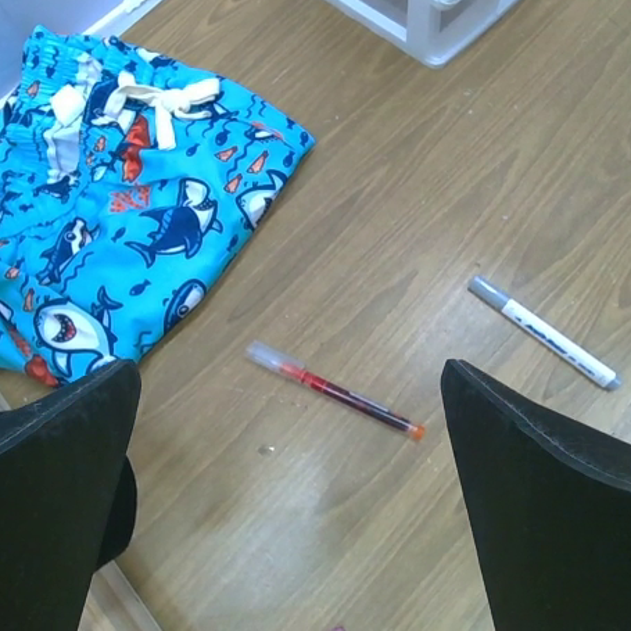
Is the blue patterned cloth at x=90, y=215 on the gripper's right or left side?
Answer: left
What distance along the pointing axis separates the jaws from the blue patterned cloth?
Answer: 260 millimeters
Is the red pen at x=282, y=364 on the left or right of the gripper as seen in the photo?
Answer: left
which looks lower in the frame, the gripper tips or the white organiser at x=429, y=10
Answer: the gripper tips
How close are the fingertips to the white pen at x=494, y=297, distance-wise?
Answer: 288 millimeters
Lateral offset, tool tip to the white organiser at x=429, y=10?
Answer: right: 100 millimeters
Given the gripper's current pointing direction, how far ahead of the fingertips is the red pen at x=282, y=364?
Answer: 145 millimeters
